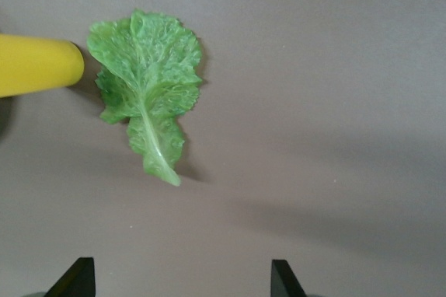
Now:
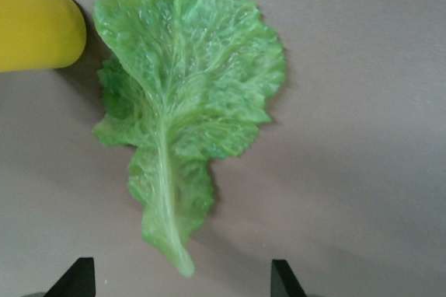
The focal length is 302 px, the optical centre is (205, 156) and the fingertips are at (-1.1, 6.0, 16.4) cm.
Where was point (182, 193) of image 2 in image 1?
[162, 139]
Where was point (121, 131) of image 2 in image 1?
[118, 111]
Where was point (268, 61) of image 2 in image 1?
[191, 47]
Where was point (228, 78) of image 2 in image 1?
[170, 62]
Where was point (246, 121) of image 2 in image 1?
[187, 84]
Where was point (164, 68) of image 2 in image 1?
[134, 66]
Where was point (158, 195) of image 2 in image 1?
[148, 141]
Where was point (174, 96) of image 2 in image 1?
[143, 80]
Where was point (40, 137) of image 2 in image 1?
[66, 134]
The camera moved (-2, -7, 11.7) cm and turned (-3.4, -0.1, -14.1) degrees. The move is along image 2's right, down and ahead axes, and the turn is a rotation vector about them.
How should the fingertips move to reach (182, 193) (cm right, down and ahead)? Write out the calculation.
Match in image 1: (162, 139)
Lens distortion: small
Corrected for the turn = (162, 139) rotated by (3.4, 0.1, 14.1) degrees = (170, 111)
Parallax in y = 111 - 193 = -82 px
Pixels from centre = 111 - 156 = -45 px
Depth = (focal length * move down - pixels from centre * move ahead) / parallax = (302 * (-7) - (-45) * 11.7) / (-82) = (-2114 - (-526.5)) / (-82) = -1587.5 / (-82) = 19.4 cm
Right of the camera = (x - centre x) * depth / focal length = (182 - 205) * 19.4 / 302 = -1.5 cm
Down from the camera = (y - centre y) * depth / focal length = (193 - 156) * 19.4 / 302 = 2.4 cm
From the fingertips = (right, down, depth) - fingertips = (-1.5, 2.4, 19.4) - (-1.1, 6.0, 16.4) = (-0.4, -3.6, 3.0) cm
Would closing now pinch that exact spot? no
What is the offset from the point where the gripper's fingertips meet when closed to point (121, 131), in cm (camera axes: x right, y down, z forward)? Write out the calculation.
Match in image 1: (118, 111)
Lens distortion: small
Corrected for the turn = (118, 111) rotated by (3.4, 0.1, 14.1) degrees = (133, 73)
Parallax in y = 73 - 131 = -58 px
Pixels from centre = 73 - 156 = -83 px
Depth = (focal length * move down - pixels from centre * move ahead) / parallax = (302 * (-7) - (-83) * 11.7) / (-58) = (-2114 - (-971.1)) / (-58) = -1142.9 / (-58) = 19.7 cm
Right of the camera = (x - centre x) * depth / focal length = (121 - 205) * 19.7 / 302 = -5.5 cm
Down from the camera = (y - centre y) * depth / focal length = (131 - 156) * 19.7 / 302 = -1.6 cm
From the fingertips = (right, down, depth) - fingertips = (-5.5, -1.6, 19.7) - (-1.1, 6.0, 16.4) = (-4.4, -7.6, 3.3) cm
Would closing now pinch that exact spot? no
